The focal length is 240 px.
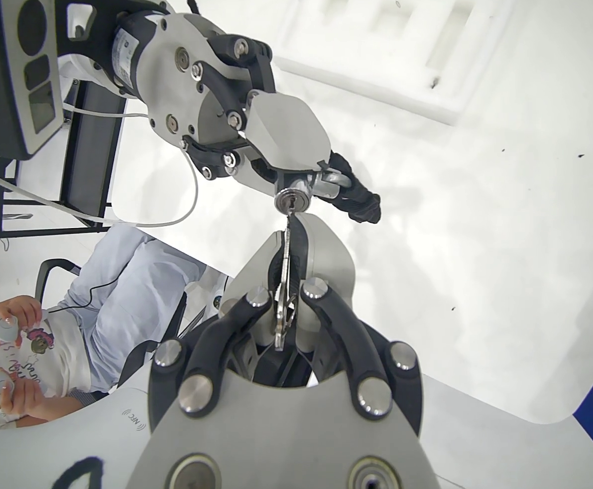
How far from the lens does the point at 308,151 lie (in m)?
0.126

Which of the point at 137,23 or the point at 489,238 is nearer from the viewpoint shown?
the point at 137,23

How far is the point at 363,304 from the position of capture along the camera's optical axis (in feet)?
1.306

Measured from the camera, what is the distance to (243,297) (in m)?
0.086

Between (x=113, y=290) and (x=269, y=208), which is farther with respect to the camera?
(x=113, y=290)

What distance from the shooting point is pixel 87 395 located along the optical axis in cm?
75.9

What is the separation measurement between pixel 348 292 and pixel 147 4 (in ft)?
0.696

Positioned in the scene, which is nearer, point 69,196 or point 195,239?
point 195,239

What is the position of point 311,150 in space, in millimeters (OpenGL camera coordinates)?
(8, 52, -128)

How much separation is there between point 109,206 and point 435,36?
1.193 meters

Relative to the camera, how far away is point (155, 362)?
2.70 inches

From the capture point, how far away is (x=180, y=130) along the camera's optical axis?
14.8cm

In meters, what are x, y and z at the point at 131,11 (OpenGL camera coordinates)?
(-0.104, 0.147, -0.127)

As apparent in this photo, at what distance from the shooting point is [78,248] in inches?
66.02

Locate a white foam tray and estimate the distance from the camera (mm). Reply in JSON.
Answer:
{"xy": [406, 42], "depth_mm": 303}

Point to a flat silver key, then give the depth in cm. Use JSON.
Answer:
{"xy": [286, 275], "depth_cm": 10.8}

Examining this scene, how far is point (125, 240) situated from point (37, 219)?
2091mm

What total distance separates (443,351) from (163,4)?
0.506 m

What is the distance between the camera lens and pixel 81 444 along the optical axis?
256 mm
